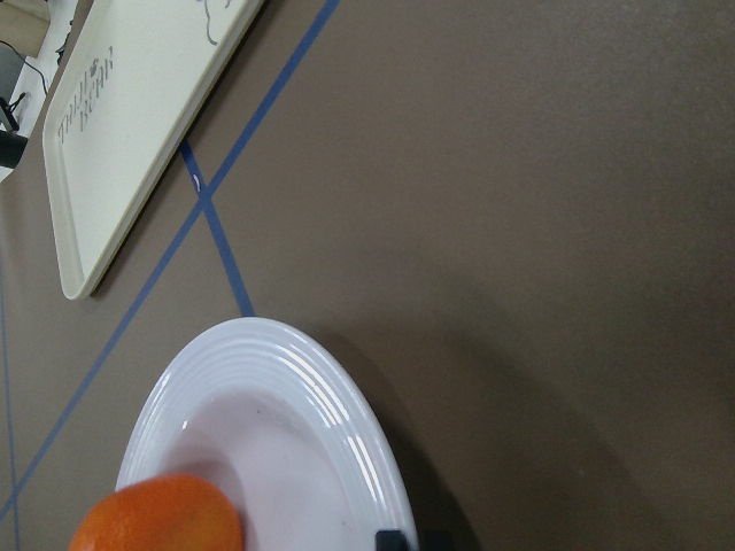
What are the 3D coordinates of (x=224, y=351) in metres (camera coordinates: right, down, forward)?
(-0.063, 0.034, 0.231)

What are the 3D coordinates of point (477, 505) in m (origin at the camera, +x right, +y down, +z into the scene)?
(0.037, 0.079, 0.181)

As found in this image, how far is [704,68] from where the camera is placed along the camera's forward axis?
0.152 metres

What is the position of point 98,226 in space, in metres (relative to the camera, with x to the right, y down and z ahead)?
(-0.231, -0.040, 0.453)

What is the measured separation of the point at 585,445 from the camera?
160 mm

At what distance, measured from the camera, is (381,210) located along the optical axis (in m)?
0.231

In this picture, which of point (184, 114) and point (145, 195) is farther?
point (145, 195)

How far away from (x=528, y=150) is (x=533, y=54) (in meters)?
0.036

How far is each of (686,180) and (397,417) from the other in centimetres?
12.9

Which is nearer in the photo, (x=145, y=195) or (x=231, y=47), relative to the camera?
(x=231, y=47)

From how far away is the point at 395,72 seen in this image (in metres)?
0.237

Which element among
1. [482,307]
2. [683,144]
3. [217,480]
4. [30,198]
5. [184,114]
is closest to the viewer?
[683,144]

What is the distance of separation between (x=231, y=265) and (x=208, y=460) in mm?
110

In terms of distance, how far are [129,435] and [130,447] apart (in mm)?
102

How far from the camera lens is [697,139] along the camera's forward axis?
151 mm

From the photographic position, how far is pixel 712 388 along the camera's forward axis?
5.52 inches

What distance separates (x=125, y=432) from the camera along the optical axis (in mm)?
370

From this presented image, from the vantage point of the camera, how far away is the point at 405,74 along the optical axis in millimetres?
232

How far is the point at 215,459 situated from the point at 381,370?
9.2 cm

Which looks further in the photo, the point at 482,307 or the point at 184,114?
the point at 184,114

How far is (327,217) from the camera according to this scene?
25.5cm

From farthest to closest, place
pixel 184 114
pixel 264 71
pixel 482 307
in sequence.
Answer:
pixel 184 114, pixel 264 71, pixel 482 307

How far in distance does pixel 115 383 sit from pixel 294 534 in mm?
241
